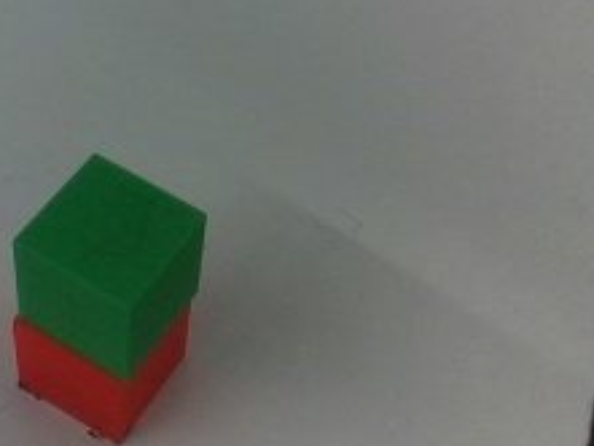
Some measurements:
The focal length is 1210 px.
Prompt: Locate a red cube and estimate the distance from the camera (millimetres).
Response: (95, 374), 446 mm

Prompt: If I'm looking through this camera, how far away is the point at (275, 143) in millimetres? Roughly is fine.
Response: 578

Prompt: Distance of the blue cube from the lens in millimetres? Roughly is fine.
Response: blue cube not visible

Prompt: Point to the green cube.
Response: (108, 253)

